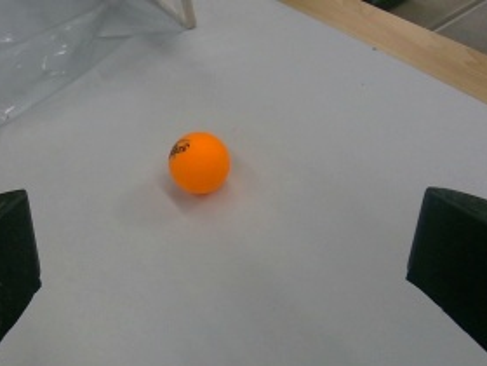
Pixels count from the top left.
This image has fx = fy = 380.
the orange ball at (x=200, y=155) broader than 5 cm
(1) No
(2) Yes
1
